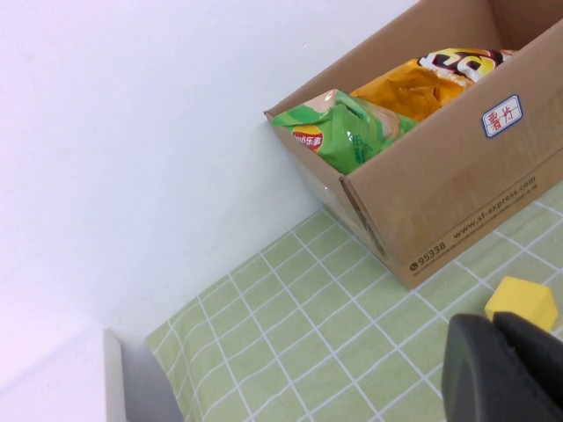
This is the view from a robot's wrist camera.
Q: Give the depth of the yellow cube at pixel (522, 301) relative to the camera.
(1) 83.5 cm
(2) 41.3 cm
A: (2)
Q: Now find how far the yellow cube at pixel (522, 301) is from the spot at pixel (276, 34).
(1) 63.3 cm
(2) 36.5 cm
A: (2)
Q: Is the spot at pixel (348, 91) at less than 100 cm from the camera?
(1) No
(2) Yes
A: (2)
